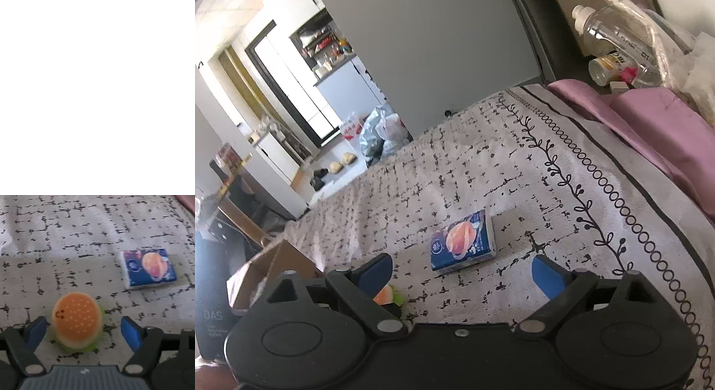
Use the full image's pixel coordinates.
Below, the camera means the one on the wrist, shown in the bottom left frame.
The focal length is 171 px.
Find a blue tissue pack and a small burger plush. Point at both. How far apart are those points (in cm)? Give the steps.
Blue tissue pack: at (150, 268), depth ≈ 20.9 cm
Small burger plush: at (77, 323), depth ≈ 15.5 cm
Gap across the image ≈ 10.6 cm
Depth gap = 20.9 − 15.5 = 5.4 cm
Total distance = √(gap across the image² + depth gap²) = √(10.6² + 5.4²) = 11.9 cm
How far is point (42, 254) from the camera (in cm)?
21.8
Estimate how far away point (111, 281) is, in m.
0.217
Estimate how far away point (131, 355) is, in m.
0.171
